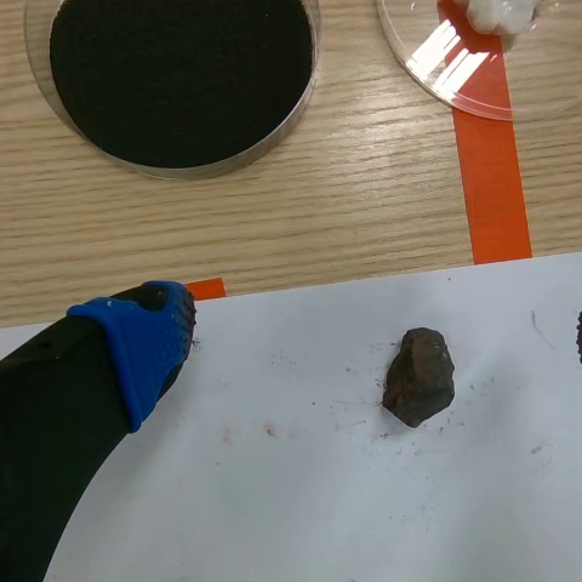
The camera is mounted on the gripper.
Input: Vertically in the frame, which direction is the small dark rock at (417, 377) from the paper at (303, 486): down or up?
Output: Up
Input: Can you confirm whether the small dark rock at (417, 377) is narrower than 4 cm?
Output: Yes
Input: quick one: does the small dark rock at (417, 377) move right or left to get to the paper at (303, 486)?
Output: Left
